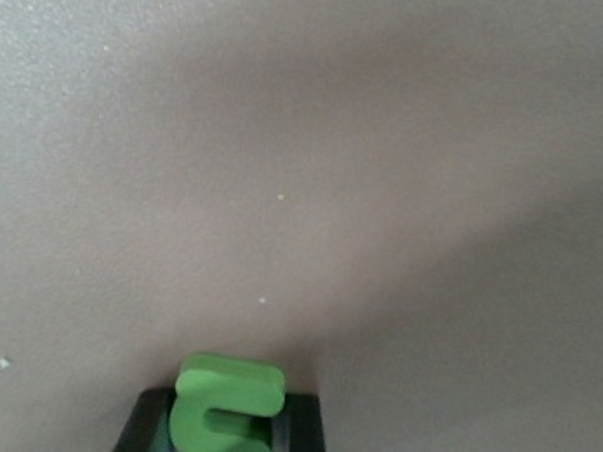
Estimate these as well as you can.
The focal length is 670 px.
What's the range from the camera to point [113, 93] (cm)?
That's 13.7 centimeters.
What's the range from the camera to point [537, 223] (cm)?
That's 14.6 centimeters.
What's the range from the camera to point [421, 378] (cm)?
That's 15.6 centimeters.
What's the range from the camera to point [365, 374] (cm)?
That's 15.6 centimeters.
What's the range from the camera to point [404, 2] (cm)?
That's 13.3 centimeters.
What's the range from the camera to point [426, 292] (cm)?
That's 15.0 centimeters.
